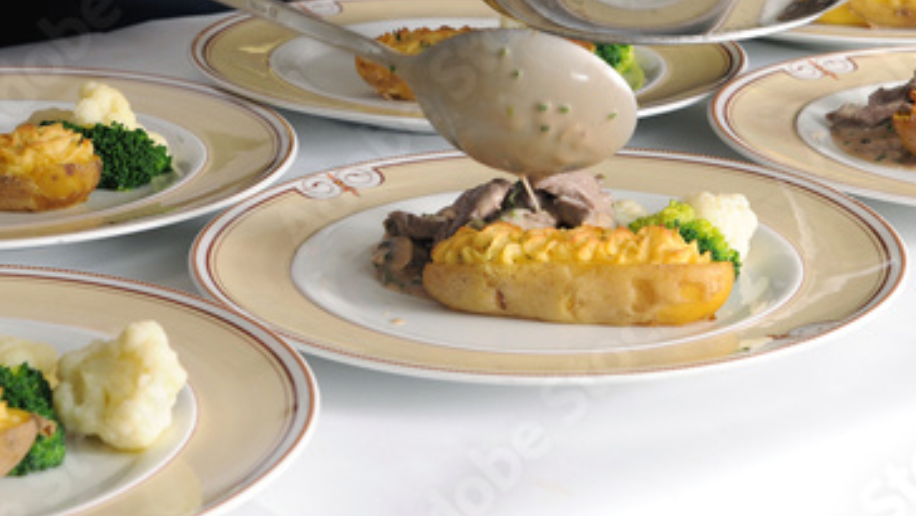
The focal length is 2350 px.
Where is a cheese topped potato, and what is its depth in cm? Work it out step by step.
Pixel: (577, 275)
Edge pixels: (426, 268), (733, 283)
Span in pixels = √((733 − 426)² + (283 − 268)²) = 307 px
Actual span ≈ 12.4 cm
Depth = focal length × actual span / span in pixels = 2350 × 12.4 / 307 = 94.9 cm
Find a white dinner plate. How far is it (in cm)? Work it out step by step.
Pixel: (424, 338)
Edge pixels: (192, 273), (902, 273)
Span in pixels = 902 − 192 = 710 px
Actual span ≈ 29.8 cm
Depth = focal length × actual span / span in pixels = 2350 × 29.8 / 710 = 98.6 cm
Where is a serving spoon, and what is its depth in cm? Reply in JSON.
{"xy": [466, 81], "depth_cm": 100.5}
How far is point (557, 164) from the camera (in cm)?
100.4
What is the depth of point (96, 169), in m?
1.08
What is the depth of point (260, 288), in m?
0.98
